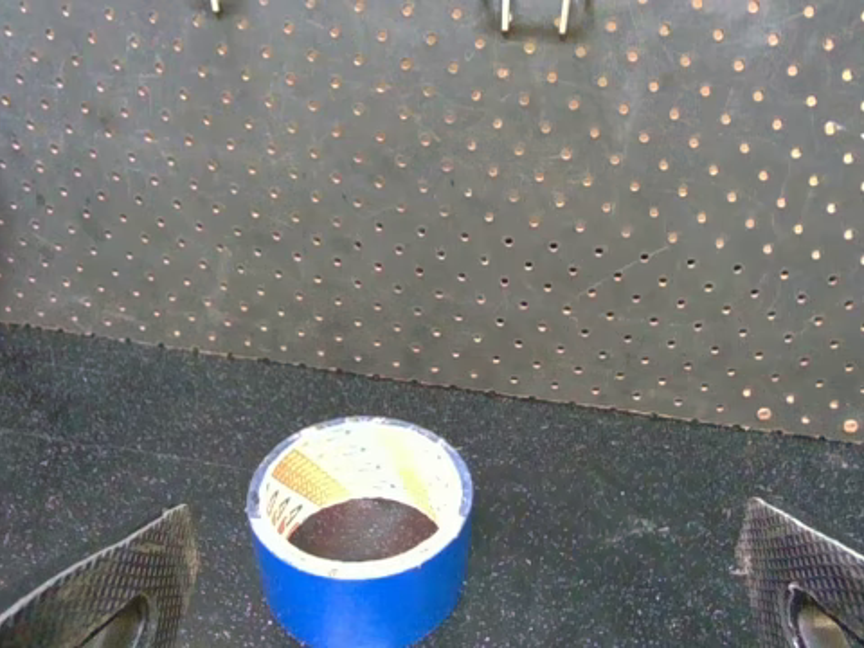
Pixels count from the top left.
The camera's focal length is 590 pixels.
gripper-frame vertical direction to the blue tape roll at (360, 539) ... down
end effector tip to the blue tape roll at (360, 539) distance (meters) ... 0.20
